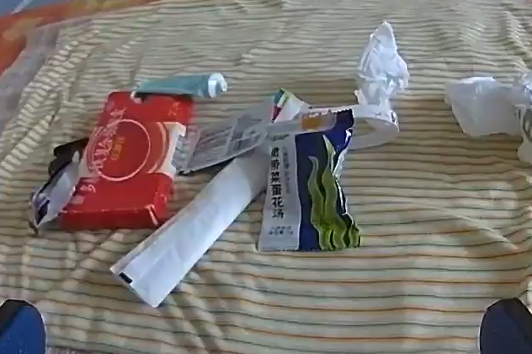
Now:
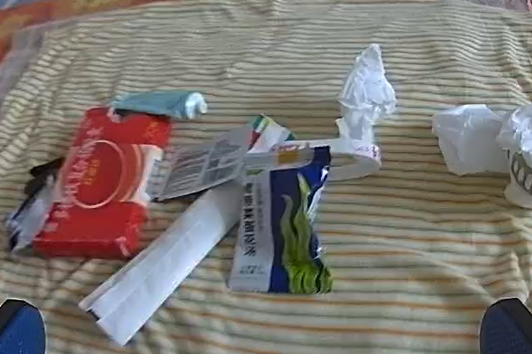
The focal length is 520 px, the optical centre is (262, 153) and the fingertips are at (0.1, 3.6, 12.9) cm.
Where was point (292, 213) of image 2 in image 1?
[319, 173]
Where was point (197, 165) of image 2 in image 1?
[221, 139]
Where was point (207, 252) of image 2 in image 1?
[235, 217]
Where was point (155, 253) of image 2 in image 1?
[184, 219]
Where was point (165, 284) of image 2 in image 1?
[195, 248]
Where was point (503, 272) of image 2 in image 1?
[523, 223]
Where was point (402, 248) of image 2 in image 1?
[424, 205]
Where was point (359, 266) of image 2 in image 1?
[384, 223]
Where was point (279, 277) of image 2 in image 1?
[309, 235]
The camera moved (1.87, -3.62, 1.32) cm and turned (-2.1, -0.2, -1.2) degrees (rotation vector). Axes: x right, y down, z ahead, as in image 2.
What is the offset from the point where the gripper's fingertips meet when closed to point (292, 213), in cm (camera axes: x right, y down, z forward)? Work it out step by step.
Match in image 1: (319, 173)
Lens distortion: small
Corrected for the turn = (319, 173) rotated by (2.1, 0.2, 1.2) degrees = (321, 155)
Disparity in y = 155 - 213 = -58 px
Pixels from centre = 155 - 153 = 2 px
Depth = (focal length × move down - pixels from centre × move ahead) / disparity = (520 × (-3.62) - 2 × 1.32) / (-58) = (-1882.4 - 2.64) / (-58) = -1885.04 / (-58) = 32.5 cm
Right of the camera = (x - centre x) × depth / focal length = (292 - 262) × 32.5 / 520 = 1.9 cm
Down from the camera = (y - centre y) × depth / focal length = (213 - 153) × 32.5 / 520 = 3.8 cm
Offset = (right, down, depth) - fingertips = (1.9, 3.8, 32.5) - (0.1, 3.6, 12.9) = (1.8, 0.2, 19.6) cm
Between the fingers? no
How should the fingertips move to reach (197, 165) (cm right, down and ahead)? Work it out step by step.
Match in image 1: (221, 139)
Lens distortion: small
Corrected for the turn = (221, 139) rotated by (2.1, 0.2, 1.2) degrees = (223, 119)
Disparity in y = 119 - 165 = -46 px
Pixels from centre = 119 - 153 = -34 px
Depth = (focal length × move down - pixels from centre × move ahead) / disparity = (520 × (-3.62) - (-34) × 1.32) / (-46) = (-1882.4 - (-44.88)) / (-46) = -1837.52 / (-46) = 39.9 cm
Right of the camera = (x - centre x) × depth / focal length = (197 - 262) × 39.9 / 520 = -5.0 cm
Down from the camera = (y - centre y) × depth / focal length = (165 - 153) × 39.9 / 520 = 0.9 cm
Offset = (right, down, depth) - fingertips = (-5.0, 0.9, 39.9) - (0.1, 3.6, 12.9) = (-5.1, -2.7, 27.0) cm
Between the fingers? no
